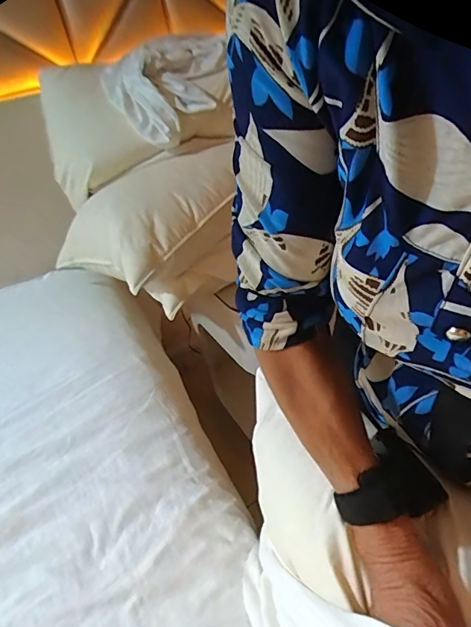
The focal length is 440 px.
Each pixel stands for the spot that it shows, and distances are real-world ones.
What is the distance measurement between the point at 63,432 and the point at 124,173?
525 millimetres

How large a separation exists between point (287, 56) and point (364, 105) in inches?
1.87

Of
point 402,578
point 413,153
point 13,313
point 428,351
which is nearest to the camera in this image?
point 413,153

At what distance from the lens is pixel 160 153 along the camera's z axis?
3.005 feet

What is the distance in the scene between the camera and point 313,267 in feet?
1.001

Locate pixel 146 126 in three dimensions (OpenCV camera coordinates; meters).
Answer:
(-0.177, -0.370, 0.873)

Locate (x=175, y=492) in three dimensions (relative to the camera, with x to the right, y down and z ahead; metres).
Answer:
(-0.081, 0.242, 0.596)

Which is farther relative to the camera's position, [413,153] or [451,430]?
[451,430]

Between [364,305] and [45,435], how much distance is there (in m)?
0.625

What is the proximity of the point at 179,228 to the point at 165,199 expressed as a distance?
0.073 m

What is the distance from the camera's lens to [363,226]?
0.775 ft

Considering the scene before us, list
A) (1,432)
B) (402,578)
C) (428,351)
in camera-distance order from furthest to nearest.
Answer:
(1,432) > (402,578) > (428,351)

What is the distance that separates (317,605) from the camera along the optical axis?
0.350 meters

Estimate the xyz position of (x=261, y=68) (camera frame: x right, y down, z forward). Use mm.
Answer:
(14, -128, 229)

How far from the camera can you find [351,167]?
0.223 meters

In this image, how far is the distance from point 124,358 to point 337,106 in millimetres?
722

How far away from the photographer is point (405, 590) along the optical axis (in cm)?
29.5

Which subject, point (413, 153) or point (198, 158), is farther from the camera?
point (198, 158)

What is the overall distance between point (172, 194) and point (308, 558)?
2.186ft

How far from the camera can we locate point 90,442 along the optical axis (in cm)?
68.7

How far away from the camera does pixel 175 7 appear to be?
1.178 meters

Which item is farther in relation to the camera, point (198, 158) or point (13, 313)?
point (13, 313)

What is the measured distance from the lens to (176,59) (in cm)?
89.3
